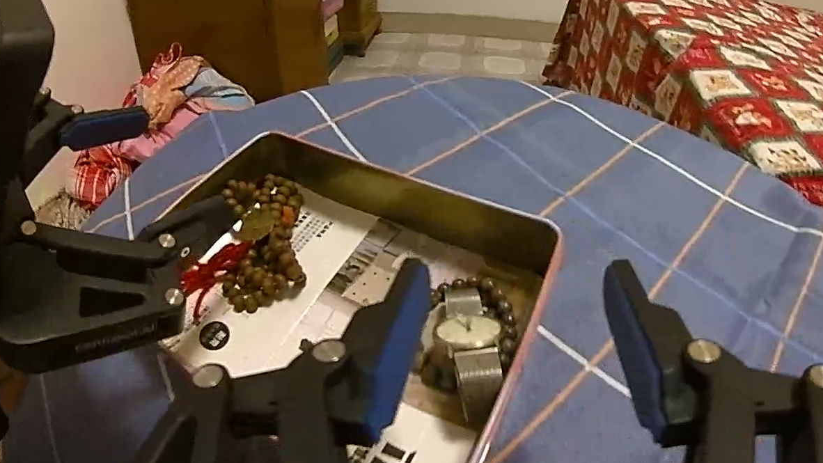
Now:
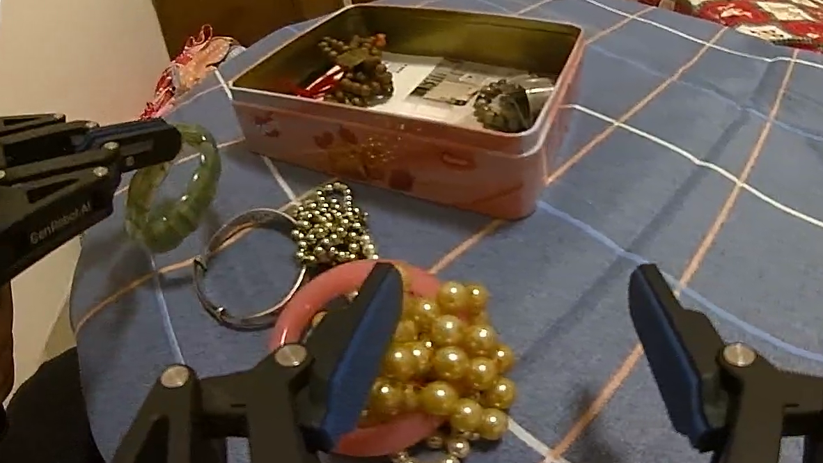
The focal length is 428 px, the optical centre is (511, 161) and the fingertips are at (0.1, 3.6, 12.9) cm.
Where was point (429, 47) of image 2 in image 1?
[364, 194]
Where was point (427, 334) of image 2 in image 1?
out of view
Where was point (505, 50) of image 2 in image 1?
[461, 215]
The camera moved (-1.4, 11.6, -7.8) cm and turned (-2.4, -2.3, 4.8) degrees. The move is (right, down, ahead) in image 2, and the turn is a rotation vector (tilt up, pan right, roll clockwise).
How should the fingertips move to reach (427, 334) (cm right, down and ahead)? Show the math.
Match in image 1: out of view, so can't triangulate
Estimated depth ~ 12.3 cm
Right of the camera ~ -2.6 cm
Down from the camera ~ 5.3 cm
From the fingertips = (right, down, depth) - fingertips = (-2.6, 5.3, 12.3) - (0.1, 3.6, 12.9) = (-2.7, 1.7, -0.6) cm
If I closed now, would that point be between the fingertips? maybe
